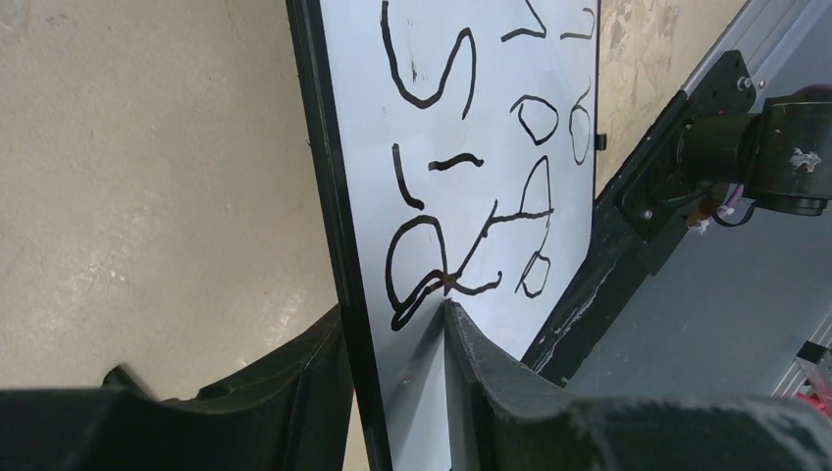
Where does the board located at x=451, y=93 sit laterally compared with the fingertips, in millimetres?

18 millimetres to the right

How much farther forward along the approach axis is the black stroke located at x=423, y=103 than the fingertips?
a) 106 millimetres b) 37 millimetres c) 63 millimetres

b

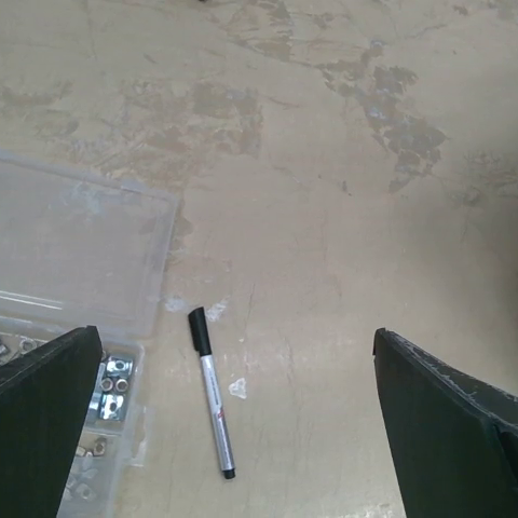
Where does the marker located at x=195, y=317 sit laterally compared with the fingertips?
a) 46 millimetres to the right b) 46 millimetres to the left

b

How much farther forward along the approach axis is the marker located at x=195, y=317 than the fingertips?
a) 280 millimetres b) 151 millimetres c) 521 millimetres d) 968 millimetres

b

